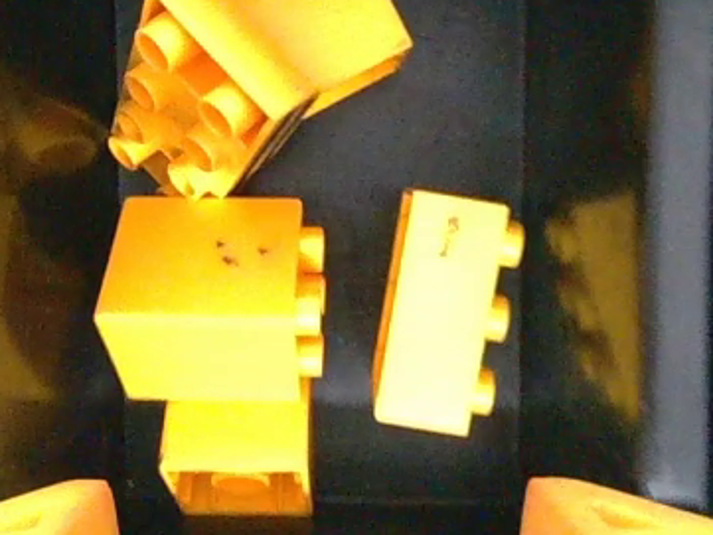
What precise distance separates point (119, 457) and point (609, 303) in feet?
0.400

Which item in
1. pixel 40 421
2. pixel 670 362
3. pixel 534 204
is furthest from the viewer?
pixel 534 204

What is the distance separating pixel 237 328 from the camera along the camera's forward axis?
0.492 ft

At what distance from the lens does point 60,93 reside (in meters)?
0.147

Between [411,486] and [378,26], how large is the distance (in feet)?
0.371

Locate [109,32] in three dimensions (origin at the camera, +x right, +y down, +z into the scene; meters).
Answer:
(-0.057, -0.055, 0.175)

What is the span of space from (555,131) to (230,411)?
0.300 feet

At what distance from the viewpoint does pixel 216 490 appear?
0.181 metres

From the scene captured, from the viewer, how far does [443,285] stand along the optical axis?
0.523 ft

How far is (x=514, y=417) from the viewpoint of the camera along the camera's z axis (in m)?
0.196

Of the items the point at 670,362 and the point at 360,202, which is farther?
the point at 360,202

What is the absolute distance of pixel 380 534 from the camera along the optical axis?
185 millimetres

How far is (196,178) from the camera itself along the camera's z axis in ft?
0.517

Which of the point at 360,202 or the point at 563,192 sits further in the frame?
the point at 360,202

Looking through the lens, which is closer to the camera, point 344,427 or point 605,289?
point 605,289

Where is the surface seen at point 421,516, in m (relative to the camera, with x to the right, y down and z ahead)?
(0.016, 0.061, 0.194)

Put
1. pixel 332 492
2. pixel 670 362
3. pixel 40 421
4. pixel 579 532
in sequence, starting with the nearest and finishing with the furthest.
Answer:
pixel 579 532 < pixel 670 362 < pixel 40 421 < pixel 332 492

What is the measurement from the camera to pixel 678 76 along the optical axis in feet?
0.366

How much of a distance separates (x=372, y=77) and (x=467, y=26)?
2.7 centimetres

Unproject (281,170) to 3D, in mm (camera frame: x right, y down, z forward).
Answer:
(-18, -24, 188)

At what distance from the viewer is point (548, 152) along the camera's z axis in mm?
166

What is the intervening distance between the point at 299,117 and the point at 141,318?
0.051 metres
